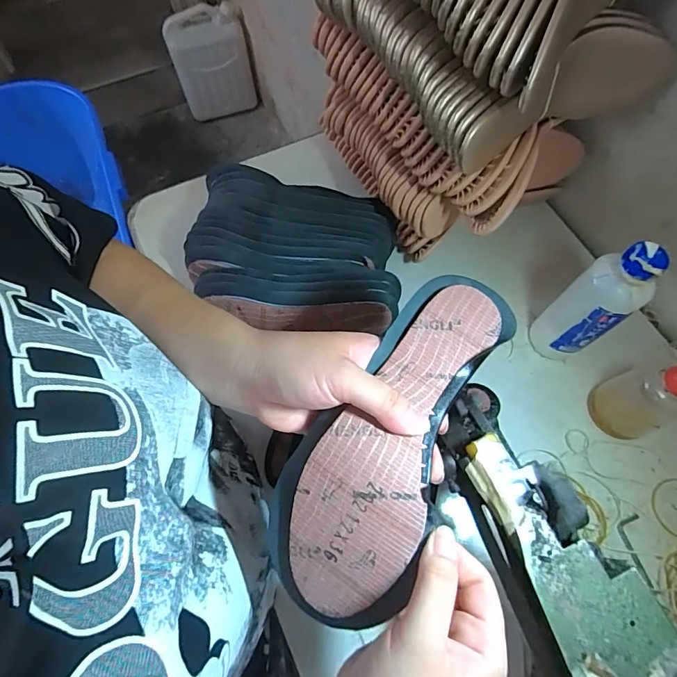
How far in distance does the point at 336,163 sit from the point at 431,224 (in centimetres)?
23.8

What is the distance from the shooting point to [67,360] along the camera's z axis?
208 millimetres

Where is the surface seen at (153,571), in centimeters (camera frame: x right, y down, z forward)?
(-8.9, 11.2, 21.0)

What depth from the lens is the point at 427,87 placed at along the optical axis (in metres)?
0.36

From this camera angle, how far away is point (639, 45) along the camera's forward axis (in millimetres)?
365

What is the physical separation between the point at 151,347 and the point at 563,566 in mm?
289

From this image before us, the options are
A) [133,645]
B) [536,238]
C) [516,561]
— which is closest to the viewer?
[133,645]

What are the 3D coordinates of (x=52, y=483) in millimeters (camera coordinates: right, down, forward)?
(-119, 60, 182)

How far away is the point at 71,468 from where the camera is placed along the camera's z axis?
0.615ft

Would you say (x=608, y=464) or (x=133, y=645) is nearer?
(x=133, y=645)

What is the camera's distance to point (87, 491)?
0.630 feet

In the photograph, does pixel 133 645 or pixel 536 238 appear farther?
pixel 536 238

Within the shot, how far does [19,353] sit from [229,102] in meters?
1.74

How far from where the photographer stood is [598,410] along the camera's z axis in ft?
1.54

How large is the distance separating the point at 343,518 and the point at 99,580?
125 mm

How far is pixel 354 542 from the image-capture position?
0.25 metres

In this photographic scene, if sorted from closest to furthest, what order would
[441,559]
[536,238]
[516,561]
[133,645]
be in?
[133,645] < [441,559] < [516,561] < [536,238]

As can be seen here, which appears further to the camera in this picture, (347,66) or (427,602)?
(347,66)

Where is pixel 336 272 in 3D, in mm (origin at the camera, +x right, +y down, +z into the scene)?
(-3, -72, 475)

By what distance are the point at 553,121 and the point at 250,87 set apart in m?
1.47

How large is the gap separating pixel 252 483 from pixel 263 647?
0.585ft

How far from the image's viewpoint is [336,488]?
0.840 feet

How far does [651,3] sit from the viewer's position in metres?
0.37
